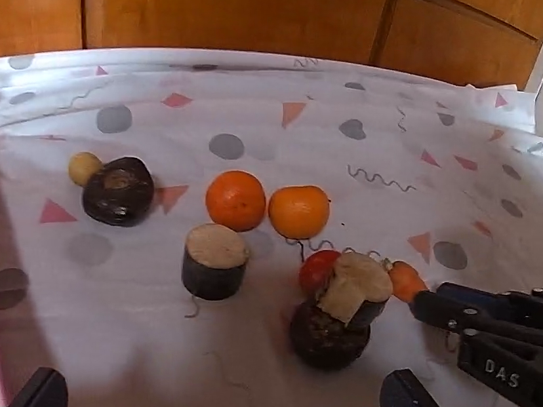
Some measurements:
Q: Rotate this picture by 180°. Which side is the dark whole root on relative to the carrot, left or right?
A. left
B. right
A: B
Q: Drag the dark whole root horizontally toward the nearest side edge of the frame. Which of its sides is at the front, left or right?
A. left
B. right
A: A
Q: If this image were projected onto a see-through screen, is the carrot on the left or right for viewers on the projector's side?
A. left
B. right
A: B
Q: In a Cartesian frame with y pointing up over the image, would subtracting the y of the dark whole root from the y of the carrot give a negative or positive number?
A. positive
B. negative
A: B
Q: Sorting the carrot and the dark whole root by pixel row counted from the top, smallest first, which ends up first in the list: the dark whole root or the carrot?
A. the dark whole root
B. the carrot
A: A
